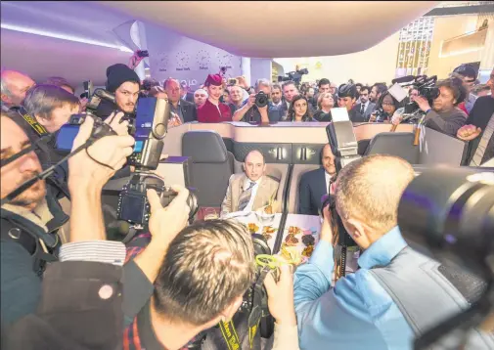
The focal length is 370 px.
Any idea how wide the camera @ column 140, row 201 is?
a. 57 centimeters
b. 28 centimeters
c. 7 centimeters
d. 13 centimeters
d

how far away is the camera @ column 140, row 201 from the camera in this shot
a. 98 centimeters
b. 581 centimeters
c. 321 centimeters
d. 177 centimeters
a

